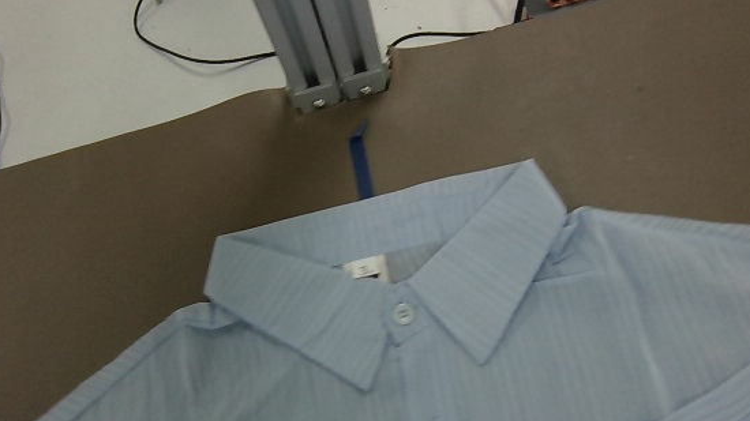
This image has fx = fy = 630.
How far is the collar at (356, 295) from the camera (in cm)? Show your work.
Actual size: about 18.4 cm
Edges: (246, 322), (549, 250)
Size in pixels = sqrt((549 - 246)^2 + (322 - 250)^2) = 311 px
Depth = focal length * actual size / size in pixels = 630 * 18.4 / 311 = 37.3 cm
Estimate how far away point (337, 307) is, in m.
0.37
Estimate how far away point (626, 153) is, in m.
0.39
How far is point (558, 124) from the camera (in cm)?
40.3
